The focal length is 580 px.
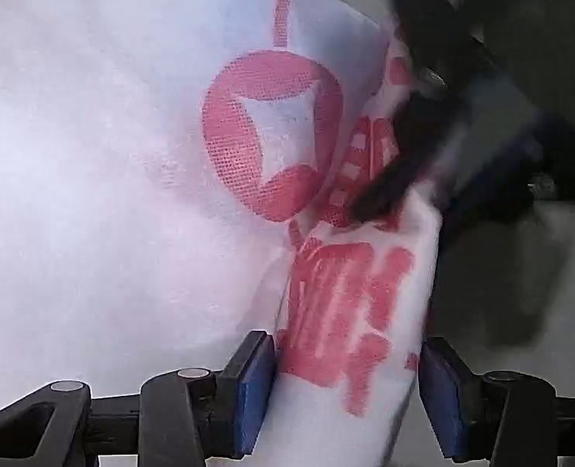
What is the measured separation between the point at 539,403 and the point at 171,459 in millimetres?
60

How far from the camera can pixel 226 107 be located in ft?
0.564

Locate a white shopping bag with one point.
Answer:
(38, 156)

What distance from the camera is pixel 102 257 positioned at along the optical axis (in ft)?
0.521

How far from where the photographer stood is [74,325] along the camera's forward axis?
154mm

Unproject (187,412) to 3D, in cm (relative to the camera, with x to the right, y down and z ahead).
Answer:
(-1.7, 2.9, 9.1)

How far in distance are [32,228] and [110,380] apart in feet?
0.157

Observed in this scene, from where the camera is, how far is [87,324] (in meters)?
0.155

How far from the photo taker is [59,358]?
151 mm

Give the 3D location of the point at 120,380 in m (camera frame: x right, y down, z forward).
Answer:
(-0.047, 0.041, 0.154)

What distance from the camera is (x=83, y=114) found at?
0.536 ft

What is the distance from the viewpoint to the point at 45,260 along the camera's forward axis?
0.506 feet

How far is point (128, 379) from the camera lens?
15.5 centimetres

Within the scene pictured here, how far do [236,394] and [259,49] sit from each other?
11.2 centimetres
